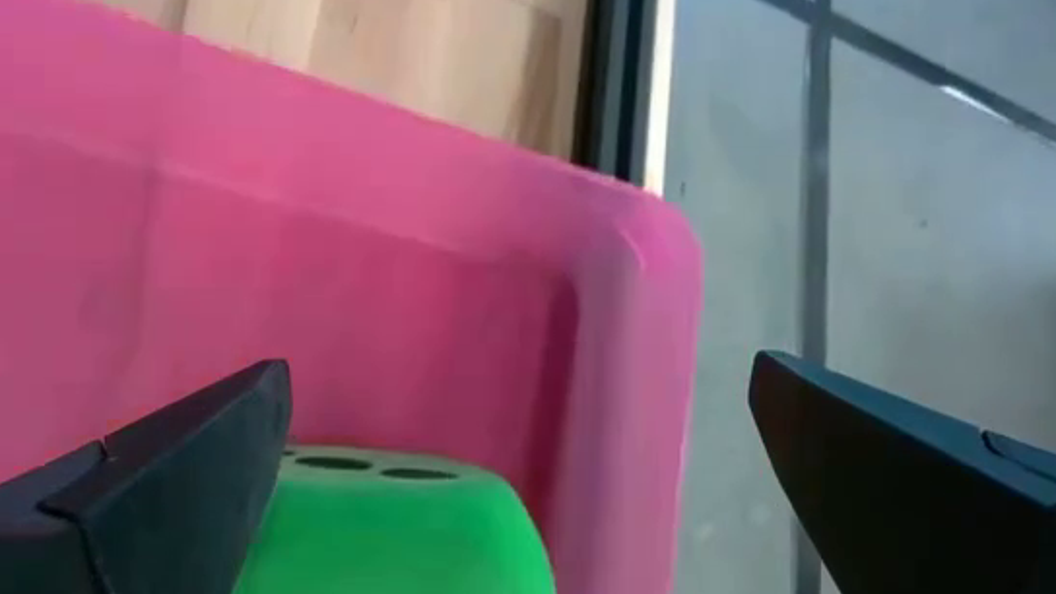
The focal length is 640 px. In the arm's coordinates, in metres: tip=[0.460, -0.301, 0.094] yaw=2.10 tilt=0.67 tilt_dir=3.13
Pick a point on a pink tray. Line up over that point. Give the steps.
Pink tray: pixel (154, 212)
Going straight down, the gripper lands at: (392, 403)
Offset right in the picture ≈ -0.071 m
Offset up in the picture ≈ 0.052 m
Picture right, in the arm's axes = (cos(yaw), sin(yaw)) = (cos(2.10), sin(2.10)) = (-0.505, 0.863)
Picture up, in the arm's axes = (-sin(yaw), cos(yaw)) = (-0.863, -0.505)
Move = offset right × picture right + offset up × picture up = -0.071 × (-0.505, 0.863) + 0.052 × (-0.863, -0.505) = (-0.009, -0.088) m
Goal = tip + move = (0.460, -0.301) + (-0.009, -0.088) = (0.451, -0.389) m
Length of the move = √((-0.009)² + (-0.088)²) = 0.088 m
Lined up to begin with (within 0.02 m)? 0.088 ≥ 0.02, so no
